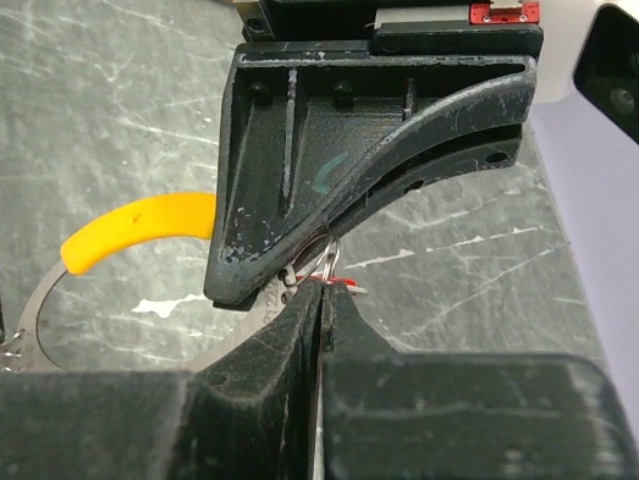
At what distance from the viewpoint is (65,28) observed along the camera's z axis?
50.4 centimetres

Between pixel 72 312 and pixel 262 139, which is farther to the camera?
pixel 72 312

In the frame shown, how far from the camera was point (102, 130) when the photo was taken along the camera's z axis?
1.616ft

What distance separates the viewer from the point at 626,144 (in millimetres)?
612

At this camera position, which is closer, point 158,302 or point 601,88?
point 601,88

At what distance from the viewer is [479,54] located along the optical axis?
0.141 meters

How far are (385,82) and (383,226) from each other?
44.1cm

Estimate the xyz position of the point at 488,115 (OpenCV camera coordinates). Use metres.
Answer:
(0.053, -0.039, 0.147)

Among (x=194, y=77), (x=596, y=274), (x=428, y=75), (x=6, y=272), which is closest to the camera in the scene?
(x=428, y=75)

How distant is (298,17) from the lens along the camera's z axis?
6.09 inches

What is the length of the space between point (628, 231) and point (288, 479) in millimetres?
705

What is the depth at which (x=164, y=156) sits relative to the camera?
0.509m

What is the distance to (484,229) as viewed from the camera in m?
0.649

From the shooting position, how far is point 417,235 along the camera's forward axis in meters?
0.604

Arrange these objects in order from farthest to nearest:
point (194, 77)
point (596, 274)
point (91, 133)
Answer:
point (596, 274) → point (194, 77) → point (91, 133)

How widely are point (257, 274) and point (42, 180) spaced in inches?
15.60

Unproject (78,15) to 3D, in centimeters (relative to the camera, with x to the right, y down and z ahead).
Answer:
(-25.5, -23.8, 51.2)

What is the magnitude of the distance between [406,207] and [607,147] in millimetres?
300

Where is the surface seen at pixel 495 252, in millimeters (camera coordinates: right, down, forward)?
(241, 17, 646)

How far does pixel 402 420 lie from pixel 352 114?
141 mm

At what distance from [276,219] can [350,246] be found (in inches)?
16.20

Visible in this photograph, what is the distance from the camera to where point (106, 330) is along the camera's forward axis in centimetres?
45.1
